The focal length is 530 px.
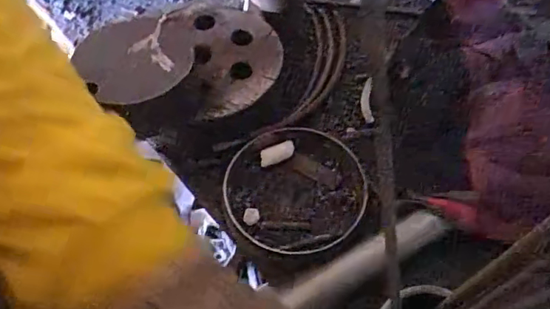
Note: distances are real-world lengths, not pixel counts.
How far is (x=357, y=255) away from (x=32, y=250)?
17.5cm

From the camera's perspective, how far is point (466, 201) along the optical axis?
0.311 m

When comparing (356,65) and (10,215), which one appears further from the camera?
(356,65)

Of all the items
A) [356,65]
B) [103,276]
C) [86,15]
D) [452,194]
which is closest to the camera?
[103,276]

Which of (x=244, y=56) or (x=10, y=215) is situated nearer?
(x=10, y=215)

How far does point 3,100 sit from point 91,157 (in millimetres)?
46

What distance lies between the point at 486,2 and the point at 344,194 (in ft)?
0.531

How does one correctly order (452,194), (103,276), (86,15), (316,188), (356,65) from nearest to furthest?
(103,276) → (452,194) → (316,188) → (356,65) → (86,15)

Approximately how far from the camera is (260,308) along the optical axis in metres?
0.221

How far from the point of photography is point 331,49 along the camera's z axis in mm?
420

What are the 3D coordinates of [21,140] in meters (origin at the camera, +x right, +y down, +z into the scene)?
(-0.106, -0.006, 0.221)

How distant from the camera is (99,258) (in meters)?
0.209

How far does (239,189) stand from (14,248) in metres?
0.156

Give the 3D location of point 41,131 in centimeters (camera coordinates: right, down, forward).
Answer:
(-9.8, -0.9, 22.3)

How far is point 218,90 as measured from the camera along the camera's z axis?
1.099 feet

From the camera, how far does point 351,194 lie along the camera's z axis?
348mm

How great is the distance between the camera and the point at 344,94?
0.388 m

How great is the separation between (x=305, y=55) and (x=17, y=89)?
239 mm

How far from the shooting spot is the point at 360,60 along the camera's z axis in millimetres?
405

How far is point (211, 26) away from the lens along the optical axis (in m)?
0.377

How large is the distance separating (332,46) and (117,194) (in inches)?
10.10

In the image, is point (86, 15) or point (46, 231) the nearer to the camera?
point (46, 231)

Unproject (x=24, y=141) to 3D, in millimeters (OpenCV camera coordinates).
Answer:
(-105, -5, 221)
